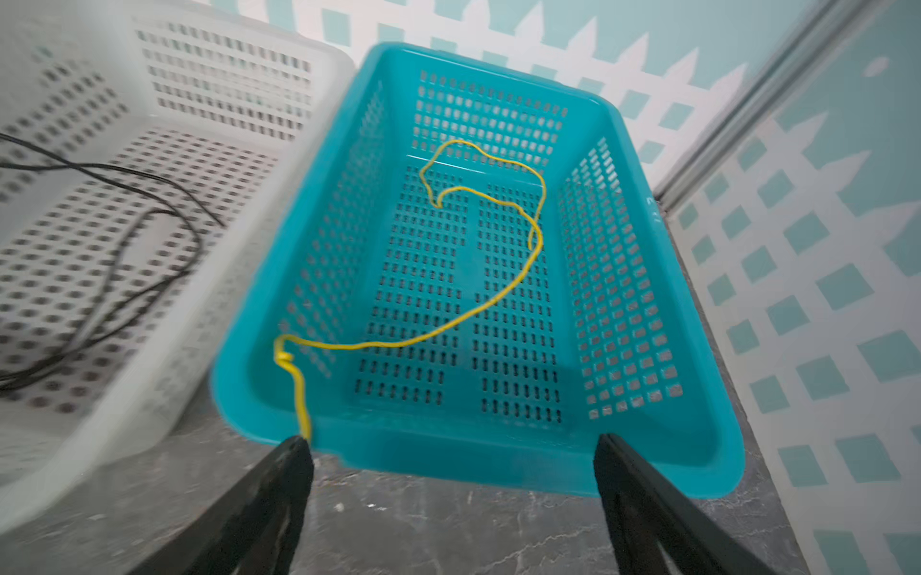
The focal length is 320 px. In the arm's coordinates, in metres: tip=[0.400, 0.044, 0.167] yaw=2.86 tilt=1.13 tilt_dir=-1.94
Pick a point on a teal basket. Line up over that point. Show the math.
Teal basket: at (497, 464)
Going straight down, the gripper lands at: (410, 508)
Error right in the image: about 0.028 m
Error up in the image: about 0.008 m
Image right, in the arm's axes = (cos(yaw), sin(yaw)) = (cos(2.86), sin(2.86)) = (-0.961, 0.278)
Image up, in the arm's axes = (-sin(yaw), cos(yaw)) = (-0.278, -0.961)
Move = error right * image right + error up * image up = 0.028 * (-0.961, 0.278) + 0.008 * (-0.278, -0.961) = (-0.029, 0.000) m
Goal = tip + move = (0.400, 0.044) + (-0.029, 0.000) = (0.371, 0.044) m
Distance to move = sqrt((-0.029)^2 + 0.000^2) = 0.029 m
Lined up to begin with (within 0.02 m)? 0.029 >= 0.02, so no
